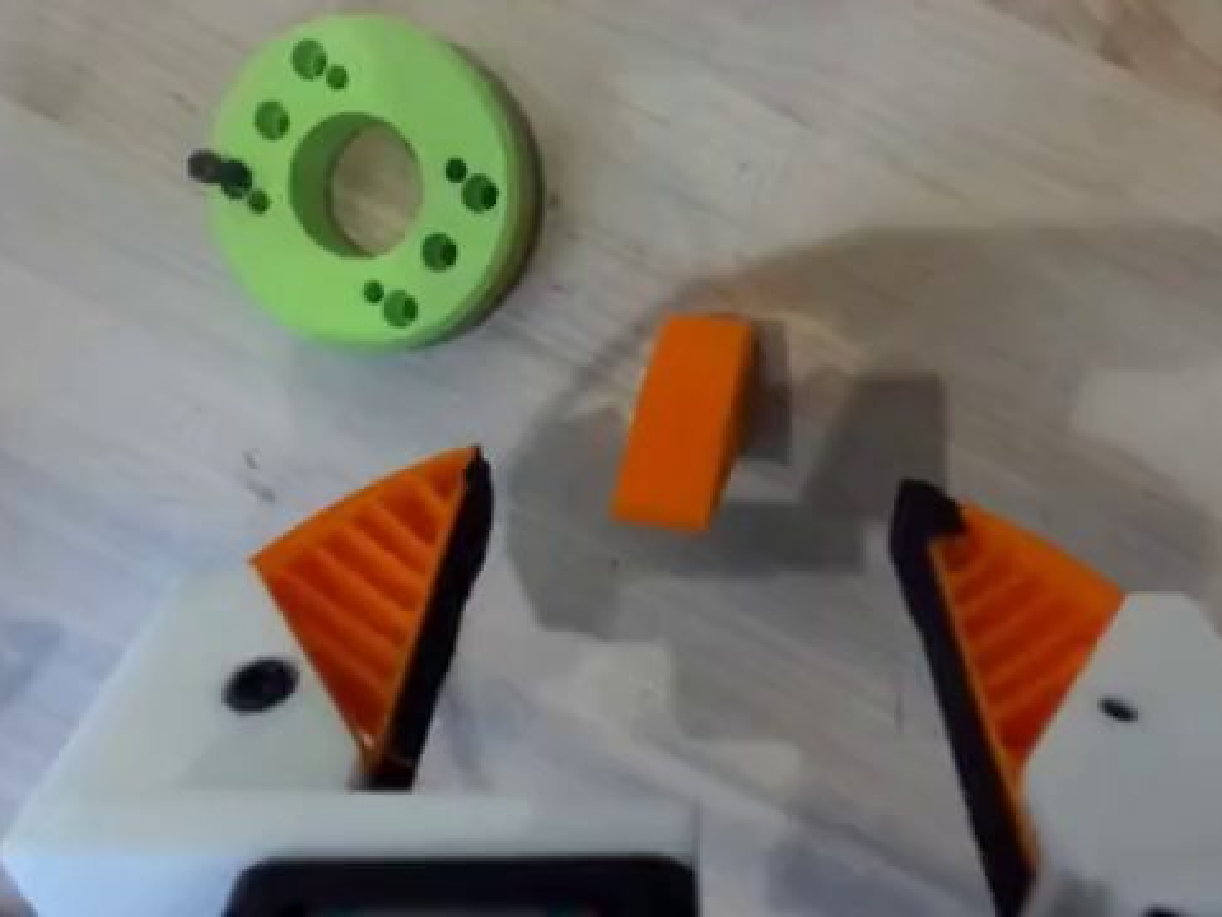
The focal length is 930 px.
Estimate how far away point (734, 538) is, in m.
0.269
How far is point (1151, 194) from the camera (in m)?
0.241
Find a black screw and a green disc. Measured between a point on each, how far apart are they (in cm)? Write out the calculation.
Black screw: at (215, 169), depth ≈ 24.4 cm
Green disc: at (350, 75), depth ≈ 24.5 cm
Gap in the image plane ≈ 4.3 cm
Depth gap = 24.5 - 24.4 = 0.1 cm
Straight-line distance = √(gap in the image plane² + depth gap²) = √(4.3² + 0.1²) = 4.3 cm
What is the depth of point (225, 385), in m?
0.282
